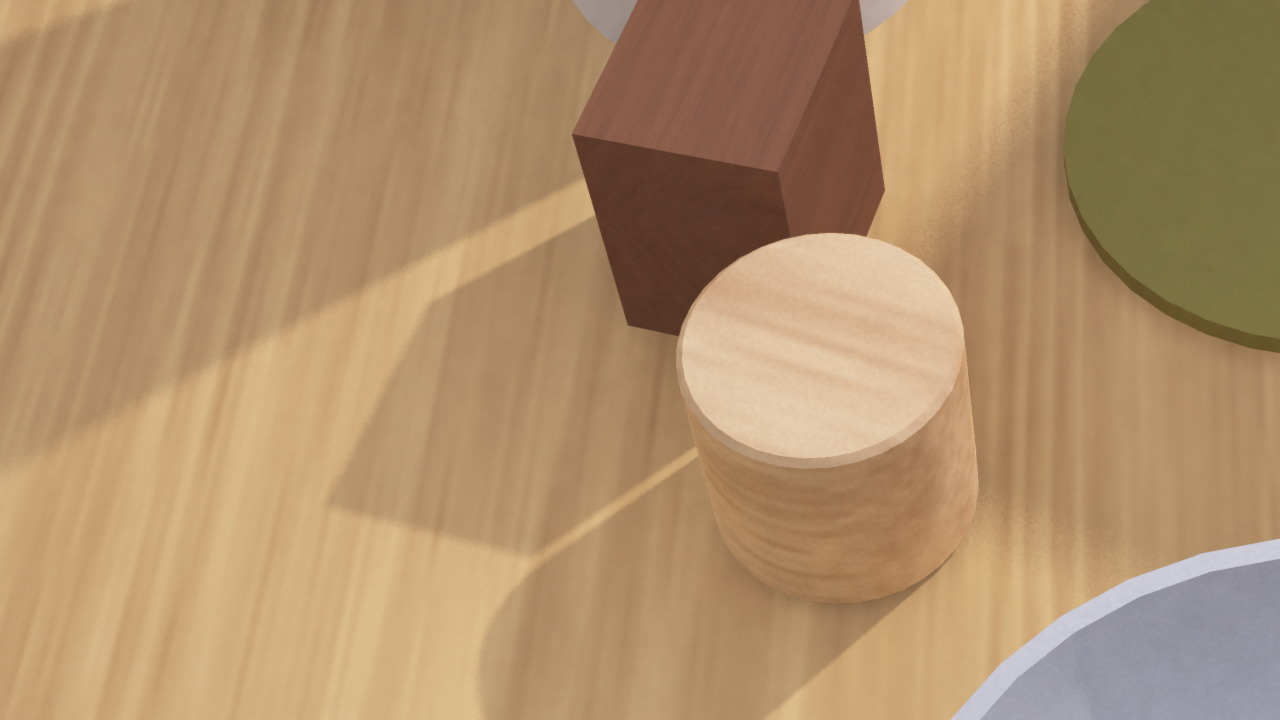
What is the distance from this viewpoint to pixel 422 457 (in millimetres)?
406

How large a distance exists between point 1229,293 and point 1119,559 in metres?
0.051

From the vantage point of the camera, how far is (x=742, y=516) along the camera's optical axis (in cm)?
36.4

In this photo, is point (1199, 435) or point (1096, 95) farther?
point (1096, 95)

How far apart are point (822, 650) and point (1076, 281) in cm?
8.0

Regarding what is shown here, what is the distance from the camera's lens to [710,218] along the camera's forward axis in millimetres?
379

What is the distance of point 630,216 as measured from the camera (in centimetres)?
38.7

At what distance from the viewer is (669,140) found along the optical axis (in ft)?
1.213

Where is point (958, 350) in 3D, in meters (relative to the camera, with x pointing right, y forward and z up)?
(0.046, 0.350, 0.001)

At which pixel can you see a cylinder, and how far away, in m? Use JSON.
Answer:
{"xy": [832, 415], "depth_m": 0.347}

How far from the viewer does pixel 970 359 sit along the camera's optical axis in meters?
0.398

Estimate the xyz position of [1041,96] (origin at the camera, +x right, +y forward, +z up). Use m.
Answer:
(0.072, 0.429, 0.047)

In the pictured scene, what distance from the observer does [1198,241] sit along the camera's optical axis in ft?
1.311

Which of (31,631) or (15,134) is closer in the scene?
(31,631)

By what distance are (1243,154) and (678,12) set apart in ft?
0.332

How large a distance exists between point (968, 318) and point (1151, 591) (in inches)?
3.55

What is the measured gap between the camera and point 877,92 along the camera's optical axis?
1.429ft

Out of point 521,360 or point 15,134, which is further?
point 15,134
